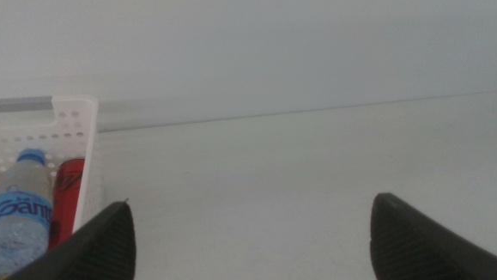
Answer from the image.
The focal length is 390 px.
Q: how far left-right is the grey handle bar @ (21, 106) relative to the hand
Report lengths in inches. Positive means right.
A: -10.4
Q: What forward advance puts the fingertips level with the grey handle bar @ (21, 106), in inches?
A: 13.6
